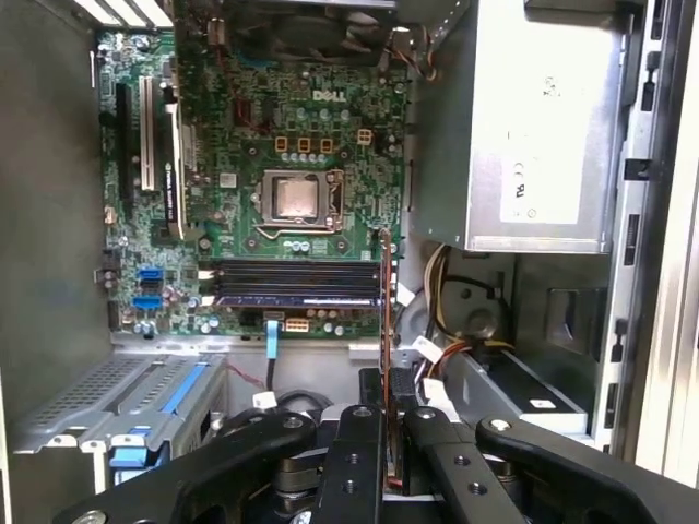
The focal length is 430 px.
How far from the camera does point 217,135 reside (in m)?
0.349

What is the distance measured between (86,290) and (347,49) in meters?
0.262

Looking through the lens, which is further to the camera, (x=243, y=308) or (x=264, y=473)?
(x=243, y=308)

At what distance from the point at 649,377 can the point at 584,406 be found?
3.9cm

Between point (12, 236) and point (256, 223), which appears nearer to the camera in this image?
point (12, 236)

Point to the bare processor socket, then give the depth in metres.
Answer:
[297, 198], 0.354 metres

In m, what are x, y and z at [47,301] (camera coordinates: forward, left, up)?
(0.284, 0.201, -0.023)

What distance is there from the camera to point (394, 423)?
0.437 feet

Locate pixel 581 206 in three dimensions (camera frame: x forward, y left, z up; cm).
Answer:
(23.0, -12.4, 3.2)

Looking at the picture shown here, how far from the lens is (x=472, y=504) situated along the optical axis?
0.074 metres

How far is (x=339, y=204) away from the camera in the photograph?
1.175 ft

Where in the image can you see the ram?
(386, 306)

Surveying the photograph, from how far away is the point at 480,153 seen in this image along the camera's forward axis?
0.730 feet

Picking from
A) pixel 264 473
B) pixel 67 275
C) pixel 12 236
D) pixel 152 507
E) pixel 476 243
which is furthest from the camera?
pixel 67 275

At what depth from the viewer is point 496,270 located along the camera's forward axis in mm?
388

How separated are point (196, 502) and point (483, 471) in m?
0.058

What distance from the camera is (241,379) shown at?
393mm

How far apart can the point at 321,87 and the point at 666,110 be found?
0.236 metres

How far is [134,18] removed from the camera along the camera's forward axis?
0.316 m
